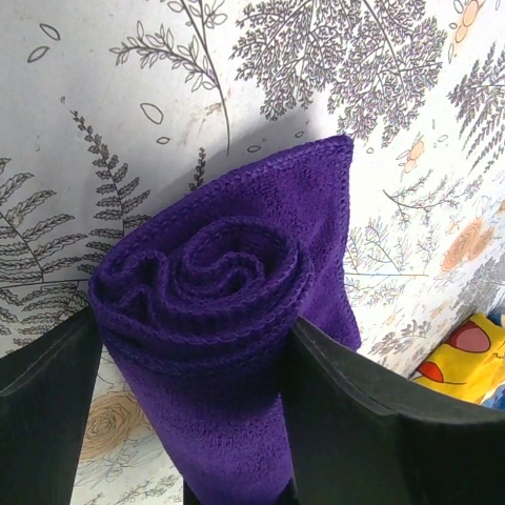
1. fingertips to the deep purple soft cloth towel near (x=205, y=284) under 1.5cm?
No.
